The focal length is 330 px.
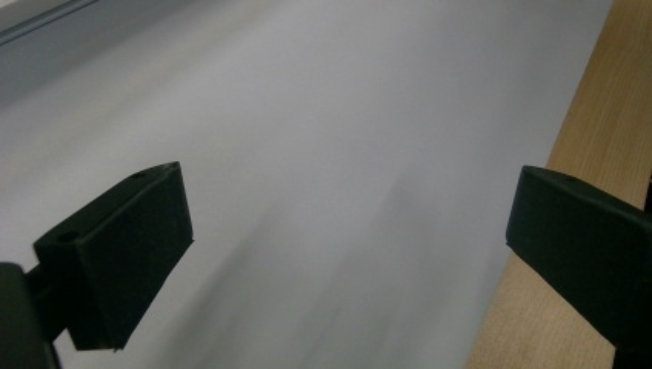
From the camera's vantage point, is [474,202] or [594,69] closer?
[474,202]

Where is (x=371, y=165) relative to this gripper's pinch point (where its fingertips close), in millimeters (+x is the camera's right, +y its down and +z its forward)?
(16, -4, 43)

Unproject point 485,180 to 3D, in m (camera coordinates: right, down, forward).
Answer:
(0.073, -0.002, 0.152)

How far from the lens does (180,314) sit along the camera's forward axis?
112mm

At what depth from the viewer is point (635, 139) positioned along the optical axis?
7.00 inches

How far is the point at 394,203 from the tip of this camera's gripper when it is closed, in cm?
4.3

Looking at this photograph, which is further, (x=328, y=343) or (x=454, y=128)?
(x=454, y=128)

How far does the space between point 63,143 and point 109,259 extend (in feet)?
0.366

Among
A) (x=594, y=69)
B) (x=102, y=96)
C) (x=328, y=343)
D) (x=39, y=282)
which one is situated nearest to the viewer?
(x=39, y=282)

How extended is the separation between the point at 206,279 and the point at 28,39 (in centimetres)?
16.3

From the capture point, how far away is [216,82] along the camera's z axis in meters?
0.168

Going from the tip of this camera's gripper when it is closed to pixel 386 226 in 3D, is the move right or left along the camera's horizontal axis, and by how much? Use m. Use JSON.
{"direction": "right", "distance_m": 0.020}

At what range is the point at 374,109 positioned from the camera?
168mm

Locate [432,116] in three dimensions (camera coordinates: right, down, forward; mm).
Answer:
(54, -35, 170)

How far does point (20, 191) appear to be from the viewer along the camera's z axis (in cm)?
13.0

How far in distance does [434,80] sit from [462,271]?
10.6 centimetres

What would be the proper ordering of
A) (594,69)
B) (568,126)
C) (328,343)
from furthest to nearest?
1. (594,69)
2. (568,126)
3. (328,343)

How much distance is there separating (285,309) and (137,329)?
4.8cm

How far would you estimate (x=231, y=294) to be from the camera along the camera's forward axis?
4.61 inches

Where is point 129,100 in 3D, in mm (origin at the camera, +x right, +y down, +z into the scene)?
(-93, -40, 157)

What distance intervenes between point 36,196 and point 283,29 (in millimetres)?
144

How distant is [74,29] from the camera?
0.177 m

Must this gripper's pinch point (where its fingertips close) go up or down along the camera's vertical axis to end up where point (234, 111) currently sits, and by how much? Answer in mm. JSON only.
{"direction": "up", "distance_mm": 30}

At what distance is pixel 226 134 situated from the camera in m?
0.152

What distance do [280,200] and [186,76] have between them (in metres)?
0.086

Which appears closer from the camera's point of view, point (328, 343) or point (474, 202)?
point (328, 343)

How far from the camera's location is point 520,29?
217 mm
